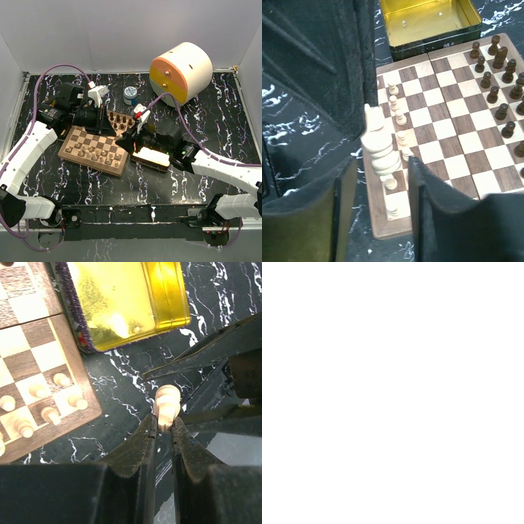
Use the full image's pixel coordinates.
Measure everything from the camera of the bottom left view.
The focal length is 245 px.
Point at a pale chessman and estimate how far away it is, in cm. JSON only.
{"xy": [166, 401], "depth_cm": 15.2}
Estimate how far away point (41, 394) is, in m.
0.292
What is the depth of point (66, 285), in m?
0.287
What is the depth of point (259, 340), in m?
0.139
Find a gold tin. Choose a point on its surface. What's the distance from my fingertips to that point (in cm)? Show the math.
Where the fingertips would meet: pixel (164, 419), depth ~ 14.9 cm
Gold tin: pixel (119, 298), depth ~ 36.4 cm
Ahead = object depth - fingertip depth = 36.4 - 14.9 = 21.5 cm
Right of the fingertips ~ -7.0 cm
Down from the fingertips ~ -15.6 cm
Total distance = sqrt(ahead**2 + right**2 + down**2) = sqrt(21.5**2 + (-7.0)**2 + (-15.6)**2) = 27.5 cm
